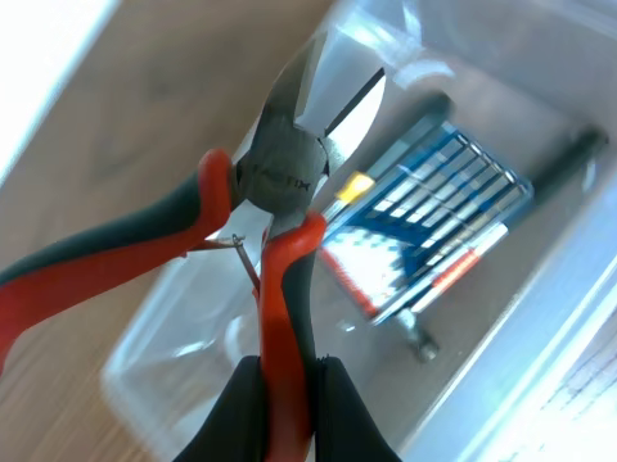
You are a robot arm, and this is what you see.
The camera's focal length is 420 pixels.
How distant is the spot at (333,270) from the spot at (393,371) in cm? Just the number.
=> 8.2
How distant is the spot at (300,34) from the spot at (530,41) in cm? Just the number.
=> 17.0
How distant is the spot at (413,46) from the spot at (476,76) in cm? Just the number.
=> 5.0
